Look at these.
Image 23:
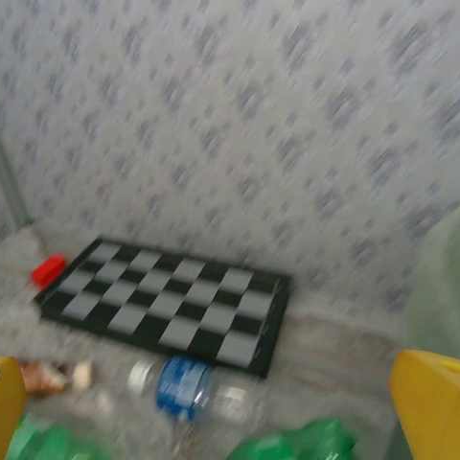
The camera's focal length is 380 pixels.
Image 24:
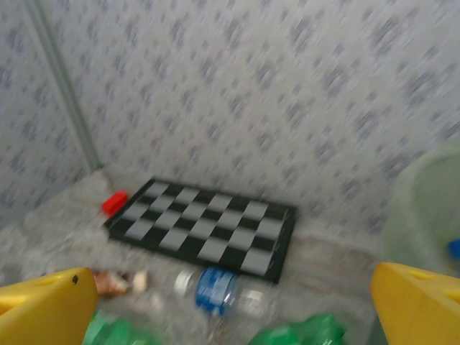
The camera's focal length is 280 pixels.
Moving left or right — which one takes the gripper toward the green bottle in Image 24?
right

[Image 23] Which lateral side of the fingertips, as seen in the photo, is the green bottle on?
right

